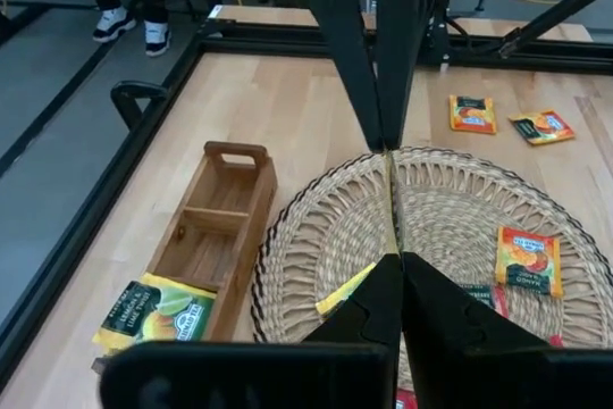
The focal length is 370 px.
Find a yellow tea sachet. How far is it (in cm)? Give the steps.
Location: (527, 257)
Edges: (496, 254), (560, 268)
Size in pixels = sqrt((560 - 496)^2 + (268 - 254)^2) = 66 px
True size ≈ 6.5 cm
Depth = focal length * true size / size in pixels = 370 * 6.5 / 66 = 36.4 cm
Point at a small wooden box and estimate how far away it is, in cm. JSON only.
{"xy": [203, 257], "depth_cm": 37.8}
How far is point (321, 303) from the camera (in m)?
0.35
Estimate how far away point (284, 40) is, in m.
0.64
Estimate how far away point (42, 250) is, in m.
1.29
